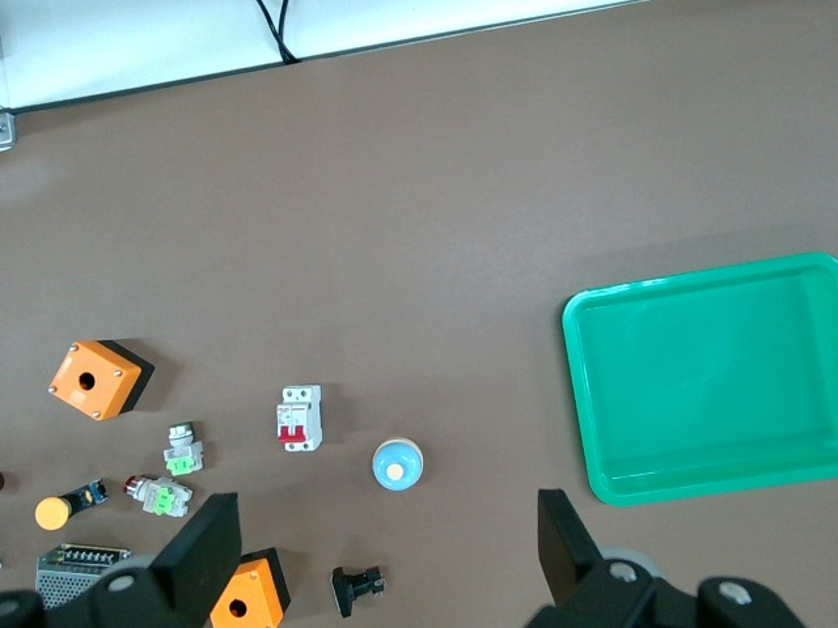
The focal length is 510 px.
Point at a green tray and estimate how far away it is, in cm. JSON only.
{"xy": [705, 372], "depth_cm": 62.3}
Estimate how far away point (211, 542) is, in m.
0.13
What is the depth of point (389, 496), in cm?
65.7
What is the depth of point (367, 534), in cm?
65.9
